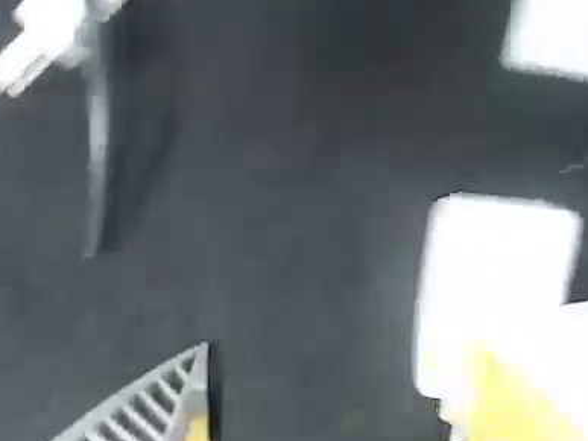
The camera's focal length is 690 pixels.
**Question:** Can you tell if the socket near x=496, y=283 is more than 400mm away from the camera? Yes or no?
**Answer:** No

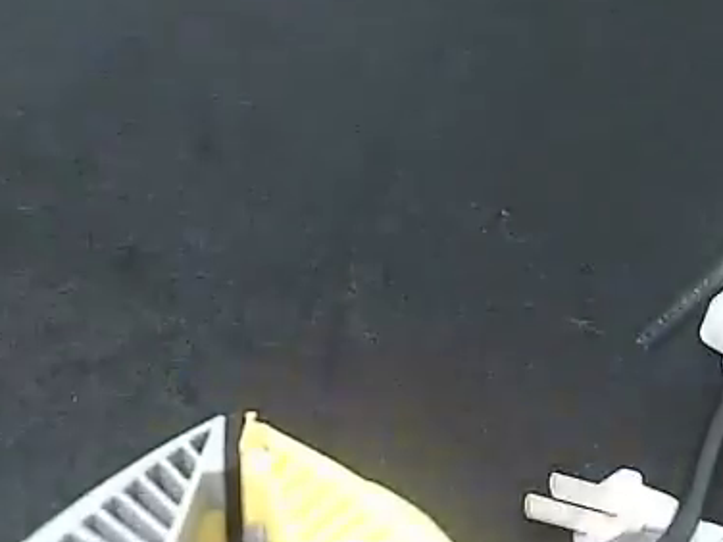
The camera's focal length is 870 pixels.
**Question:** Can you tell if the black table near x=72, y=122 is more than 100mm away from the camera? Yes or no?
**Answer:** Yes

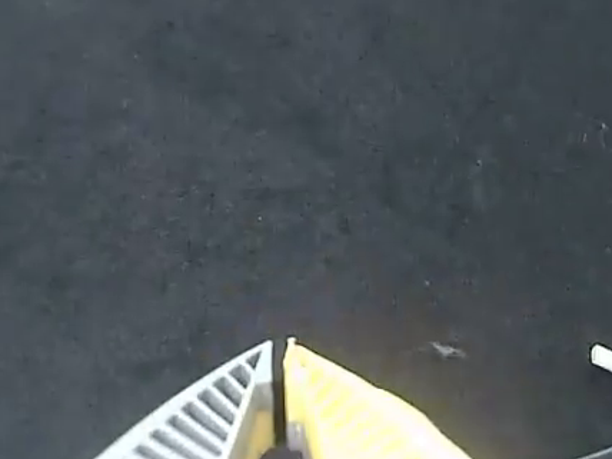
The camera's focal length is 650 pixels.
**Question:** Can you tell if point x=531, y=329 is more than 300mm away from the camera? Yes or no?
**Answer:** No

